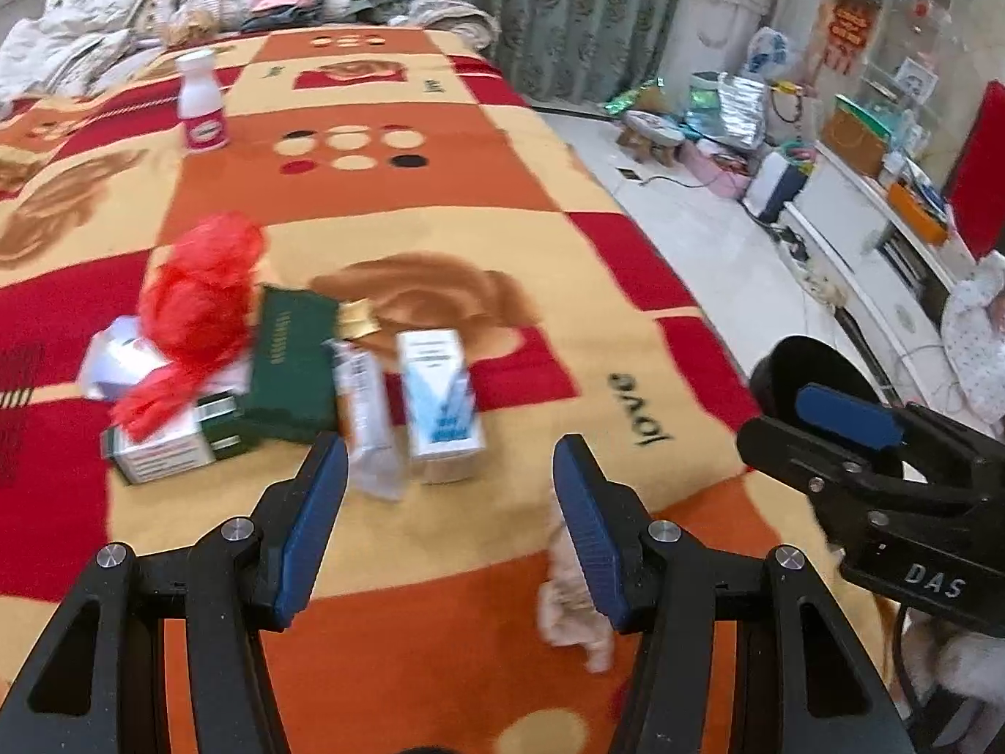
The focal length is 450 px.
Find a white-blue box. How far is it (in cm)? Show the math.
Location: (442, 404)
Edge pixels: (405, 409), (474, 401)
Size in the image = sqrt((474 - 405)^2 + (409 - 401)^2) = 69 px
Physical size ≈ 3.2 cm
Depth = focal length * physical size / size in the image = 450 * 3.2 / 69 = 20.9 cm
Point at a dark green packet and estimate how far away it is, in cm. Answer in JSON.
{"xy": [295, 363], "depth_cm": 21.1}
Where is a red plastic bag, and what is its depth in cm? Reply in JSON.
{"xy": [204, 290], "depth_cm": 18.5}
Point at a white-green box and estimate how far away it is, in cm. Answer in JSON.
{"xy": [163, 444], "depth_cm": 17.2}
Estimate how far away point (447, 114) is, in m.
0.489
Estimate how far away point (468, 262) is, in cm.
31.0
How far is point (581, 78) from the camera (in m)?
1.978
